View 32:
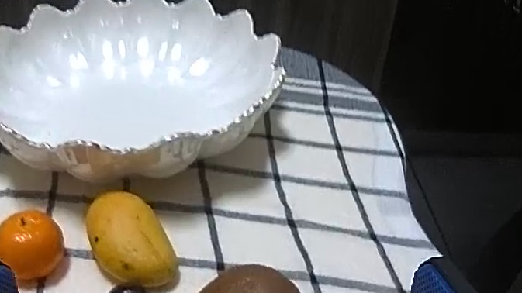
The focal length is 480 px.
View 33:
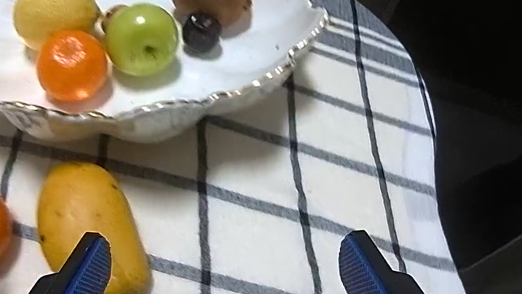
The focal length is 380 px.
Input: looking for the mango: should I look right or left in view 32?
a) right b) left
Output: b
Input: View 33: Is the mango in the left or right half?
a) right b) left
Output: b
